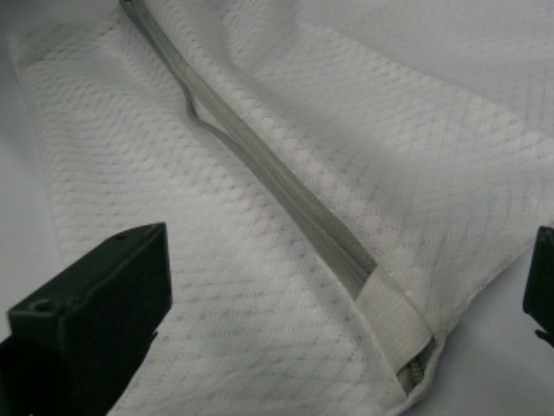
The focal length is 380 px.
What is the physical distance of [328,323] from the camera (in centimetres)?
11.6

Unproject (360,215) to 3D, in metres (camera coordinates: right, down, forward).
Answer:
(0.028, 0.003, 0.124)

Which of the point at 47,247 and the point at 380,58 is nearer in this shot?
the point at 47,247

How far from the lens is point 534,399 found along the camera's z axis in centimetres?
9.6

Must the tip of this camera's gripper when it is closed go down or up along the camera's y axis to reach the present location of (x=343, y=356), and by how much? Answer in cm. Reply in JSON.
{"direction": "down", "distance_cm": 3.7}

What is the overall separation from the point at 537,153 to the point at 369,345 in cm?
10.7

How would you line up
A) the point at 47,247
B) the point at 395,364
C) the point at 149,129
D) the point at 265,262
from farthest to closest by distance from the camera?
the point at 149,129 → the point at 47,247 → the point at 265,262 → the point at 395,364

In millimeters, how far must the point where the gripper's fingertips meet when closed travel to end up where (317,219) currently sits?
22

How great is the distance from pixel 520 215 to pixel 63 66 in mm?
250

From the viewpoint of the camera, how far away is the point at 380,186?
14.0 cm

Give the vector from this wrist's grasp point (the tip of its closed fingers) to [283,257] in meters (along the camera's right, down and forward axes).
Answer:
(-0.016, 0.011, 0.022)

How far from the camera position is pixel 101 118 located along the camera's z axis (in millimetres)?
200

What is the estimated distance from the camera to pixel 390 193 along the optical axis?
0.451 feet

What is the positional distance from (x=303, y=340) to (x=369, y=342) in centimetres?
2.3

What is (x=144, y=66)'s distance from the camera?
0.223 m

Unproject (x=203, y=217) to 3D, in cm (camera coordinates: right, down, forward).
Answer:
(-2.8, 0.4, 15.1)

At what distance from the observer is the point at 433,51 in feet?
0.629

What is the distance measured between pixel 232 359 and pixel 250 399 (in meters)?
0.013

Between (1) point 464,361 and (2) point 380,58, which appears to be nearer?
(1) point 464,361

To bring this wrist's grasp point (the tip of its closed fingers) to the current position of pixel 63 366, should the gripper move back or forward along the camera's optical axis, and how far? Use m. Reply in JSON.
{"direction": "back", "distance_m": 0.052}

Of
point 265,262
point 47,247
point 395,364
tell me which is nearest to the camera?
point 395,364

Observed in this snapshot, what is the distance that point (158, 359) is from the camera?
0.398 feet

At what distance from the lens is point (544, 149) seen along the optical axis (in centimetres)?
14.1

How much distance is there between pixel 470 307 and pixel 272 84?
0.138 metres

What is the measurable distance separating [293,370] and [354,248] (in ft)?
0.134

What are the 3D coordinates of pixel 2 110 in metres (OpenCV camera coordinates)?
(-0.154, -0.055, 0.225)
